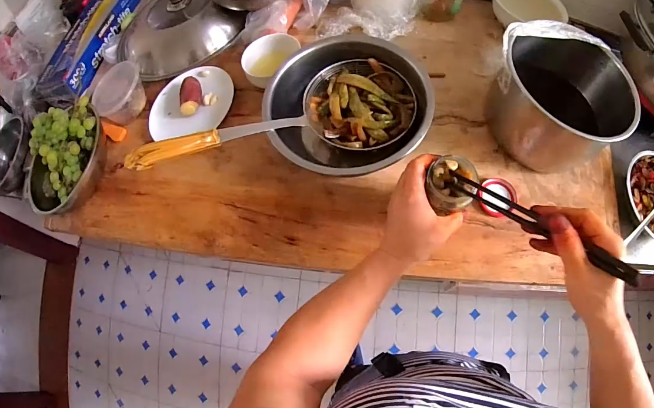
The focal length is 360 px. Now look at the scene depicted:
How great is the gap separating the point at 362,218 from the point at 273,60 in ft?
1.107

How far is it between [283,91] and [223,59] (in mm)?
239

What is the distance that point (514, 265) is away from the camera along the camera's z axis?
1.601 ft

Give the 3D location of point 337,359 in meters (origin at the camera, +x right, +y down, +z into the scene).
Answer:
(0.005, 0.160, 0.353)

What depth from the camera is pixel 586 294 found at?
0.818 feet

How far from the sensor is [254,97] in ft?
2.083

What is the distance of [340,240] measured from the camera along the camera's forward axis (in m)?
0.520

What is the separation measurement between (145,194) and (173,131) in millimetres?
120

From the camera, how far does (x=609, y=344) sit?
23.8 cm

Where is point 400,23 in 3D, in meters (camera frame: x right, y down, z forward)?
(0.126, -0.365, 0.653)

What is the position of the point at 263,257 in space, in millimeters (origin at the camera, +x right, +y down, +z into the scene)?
(-97, 78, 532)

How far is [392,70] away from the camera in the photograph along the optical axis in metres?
0.564

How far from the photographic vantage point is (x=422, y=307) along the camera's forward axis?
1.297 m

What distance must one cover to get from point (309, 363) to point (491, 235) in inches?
13.33

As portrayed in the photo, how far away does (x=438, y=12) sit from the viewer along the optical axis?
65.1cm

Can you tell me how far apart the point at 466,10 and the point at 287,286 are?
1139 millimetres

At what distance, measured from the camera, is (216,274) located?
145.4 cm
